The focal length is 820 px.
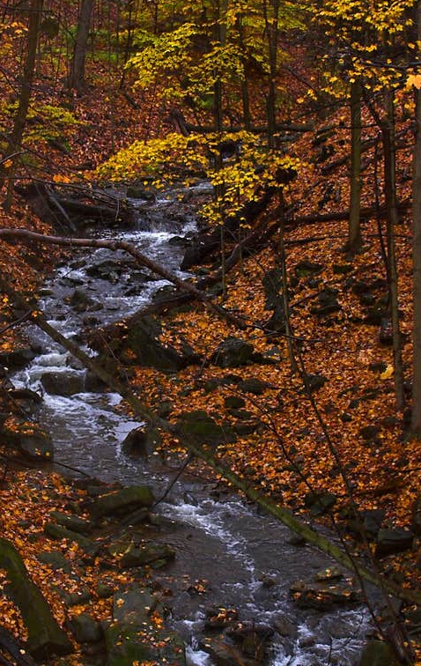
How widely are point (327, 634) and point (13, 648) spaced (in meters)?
3.59

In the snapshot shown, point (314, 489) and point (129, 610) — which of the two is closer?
point (129, 610)

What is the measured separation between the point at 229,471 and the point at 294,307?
1117cm

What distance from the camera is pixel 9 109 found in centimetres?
1307

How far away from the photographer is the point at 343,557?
748 centimetres

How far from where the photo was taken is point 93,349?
15.7 meters

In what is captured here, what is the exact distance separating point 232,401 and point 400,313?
3.43 m

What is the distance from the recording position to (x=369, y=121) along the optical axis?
2150 centimetres

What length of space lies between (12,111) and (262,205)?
24.4 feet

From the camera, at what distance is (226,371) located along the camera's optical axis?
50.3ft

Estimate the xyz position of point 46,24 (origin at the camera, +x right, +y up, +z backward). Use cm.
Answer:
(-528, 993, -2613)

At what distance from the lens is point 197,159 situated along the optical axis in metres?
15.5

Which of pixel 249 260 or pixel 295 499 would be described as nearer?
pixel 295 499

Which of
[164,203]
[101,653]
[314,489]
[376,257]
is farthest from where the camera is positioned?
[164,203]

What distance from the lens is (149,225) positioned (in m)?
23.6

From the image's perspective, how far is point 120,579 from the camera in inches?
400

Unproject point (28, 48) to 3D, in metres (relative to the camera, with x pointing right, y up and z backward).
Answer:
(-2.66, 4.15, -11.85)

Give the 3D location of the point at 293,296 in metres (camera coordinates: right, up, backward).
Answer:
(1.73, 0.77, -17.30)

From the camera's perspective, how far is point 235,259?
1938 centimetres

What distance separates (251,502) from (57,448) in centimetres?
322

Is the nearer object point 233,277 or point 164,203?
point 233,277

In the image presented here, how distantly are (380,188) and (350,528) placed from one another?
412 inches

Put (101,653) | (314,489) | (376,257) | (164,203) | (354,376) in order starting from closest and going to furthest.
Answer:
(101,653) → (314,489) → (354,376) → (376,257) → (164,203)
